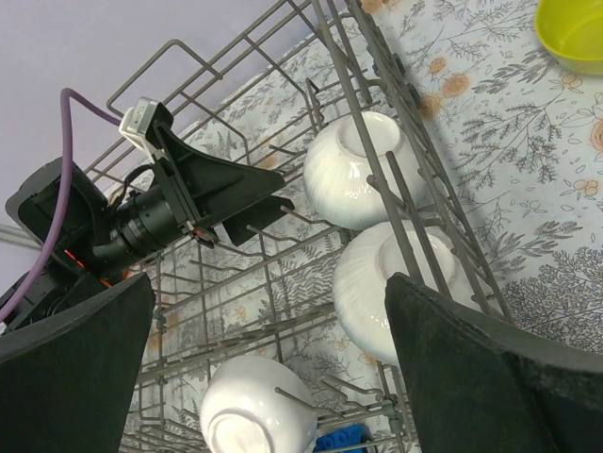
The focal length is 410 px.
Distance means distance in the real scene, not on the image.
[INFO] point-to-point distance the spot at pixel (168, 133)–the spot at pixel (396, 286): 27.3 centimetres
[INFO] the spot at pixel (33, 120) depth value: 65.4 centimetres
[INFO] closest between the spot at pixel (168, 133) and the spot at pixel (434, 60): the spot at pixel (168, 133)
